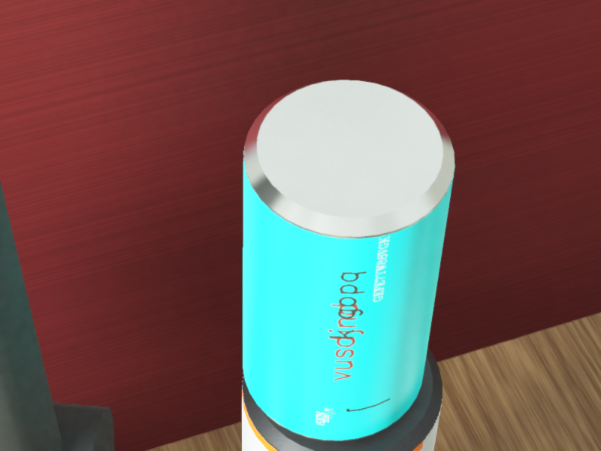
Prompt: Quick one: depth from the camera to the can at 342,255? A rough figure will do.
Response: Looks like 50 centimetres.

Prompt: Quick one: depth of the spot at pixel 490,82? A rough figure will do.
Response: Its depth is about 96 centimetres.

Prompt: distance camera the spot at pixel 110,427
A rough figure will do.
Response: Somewhere near 71 centimetres.

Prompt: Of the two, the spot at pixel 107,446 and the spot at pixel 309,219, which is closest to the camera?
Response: The spot at pixel 309,219, I think.

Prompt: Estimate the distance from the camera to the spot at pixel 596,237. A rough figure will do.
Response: The camera is 112 centimetres from the spot at pixel 596,237.

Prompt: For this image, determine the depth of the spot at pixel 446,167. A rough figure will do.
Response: Looks like 51 centimetres.

